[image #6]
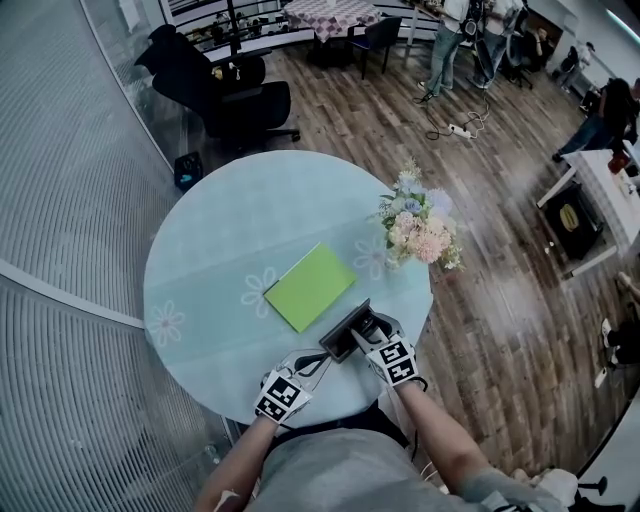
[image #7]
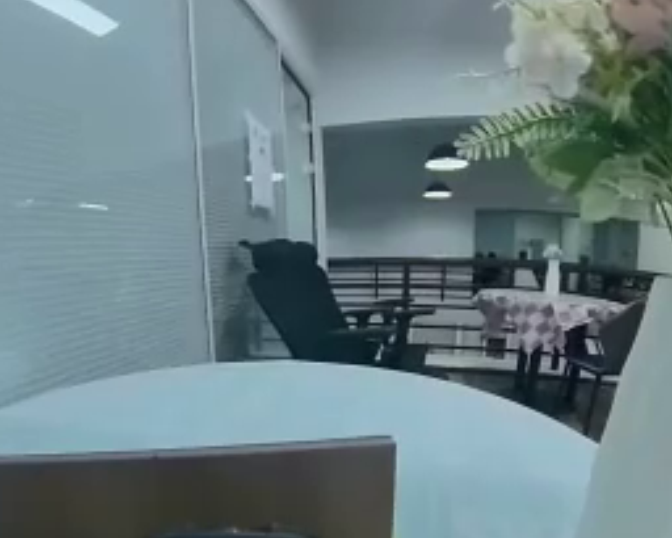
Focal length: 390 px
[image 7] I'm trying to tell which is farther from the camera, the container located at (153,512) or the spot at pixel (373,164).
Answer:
The spot at pixel (373,164).
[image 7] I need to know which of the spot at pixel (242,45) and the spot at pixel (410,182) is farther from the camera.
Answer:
The spot at pixel (410,182).
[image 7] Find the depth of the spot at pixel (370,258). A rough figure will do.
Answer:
Approx. 4.3 m.
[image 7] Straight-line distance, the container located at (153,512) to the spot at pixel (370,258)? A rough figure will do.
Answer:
Approx. 4.2 m.
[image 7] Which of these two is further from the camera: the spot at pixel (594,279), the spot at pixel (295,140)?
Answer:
The spot at pixel (594,279).
